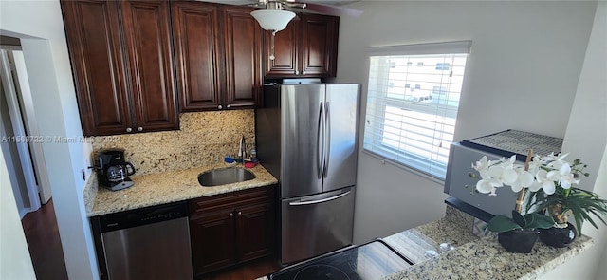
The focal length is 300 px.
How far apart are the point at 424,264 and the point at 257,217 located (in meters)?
1.91

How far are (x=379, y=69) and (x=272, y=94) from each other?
95 cm

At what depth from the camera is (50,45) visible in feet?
5.20

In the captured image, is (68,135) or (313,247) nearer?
(68,135)

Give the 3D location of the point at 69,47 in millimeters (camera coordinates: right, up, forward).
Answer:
(-1554, 612, 1962)

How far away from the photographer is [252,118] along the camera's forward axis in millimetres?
3078

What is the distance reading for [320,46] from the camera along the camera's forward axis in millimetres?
2887

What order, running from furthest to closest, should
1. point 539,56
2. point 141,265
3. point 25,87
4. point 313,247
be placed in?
point 25,87
point 313,247
point 141,265
point 539,56

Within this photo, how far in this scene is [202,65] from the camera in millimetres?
2418

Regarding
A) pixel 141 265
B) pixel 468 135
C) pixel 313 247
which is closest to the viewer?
pixel 468 135

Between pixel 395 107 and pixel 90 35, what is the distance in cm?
230

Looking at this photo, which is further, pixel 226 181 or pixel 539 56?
pixel 226 181

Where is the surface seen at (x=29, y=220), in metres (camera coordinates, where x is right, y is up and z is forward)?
(-3.26, -0.96, 3.52)

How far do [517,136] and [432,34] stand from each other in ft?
2.94

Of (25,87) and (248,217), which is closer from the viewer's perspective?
(248,217)

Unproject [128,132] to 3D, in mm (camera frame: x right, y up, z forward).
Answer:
(-1351, 59, 2279)

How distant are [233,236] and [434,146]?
1851mm

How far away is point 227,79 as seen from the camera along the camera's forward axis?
2.54m

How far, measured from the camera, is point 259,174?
110 inches

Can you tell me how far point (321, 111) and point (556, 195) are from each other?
1745mm

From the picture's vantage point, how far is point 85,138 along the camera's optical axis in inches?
89.0

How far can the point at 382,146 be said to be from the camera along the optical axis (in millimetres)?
2658

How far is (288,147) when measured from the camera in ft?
8.32
